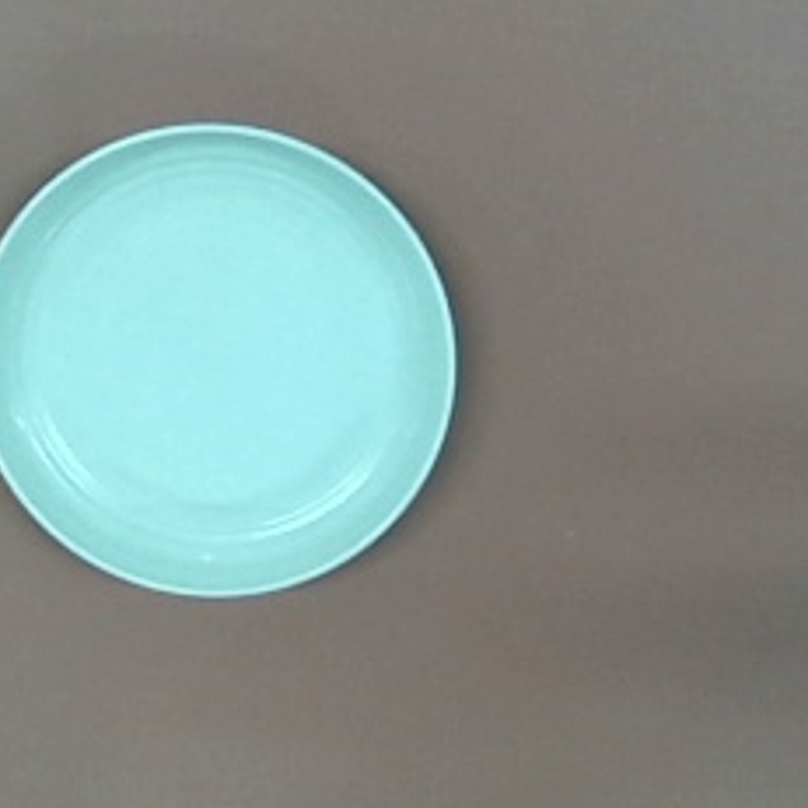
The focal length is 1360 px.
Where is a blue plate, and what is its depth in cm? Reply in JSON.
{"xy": [208, 327], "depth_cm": 57.2}
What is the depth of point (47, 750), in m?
0.62
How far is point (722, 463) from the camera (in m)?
0.58
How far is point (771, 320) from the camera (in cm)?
57.2
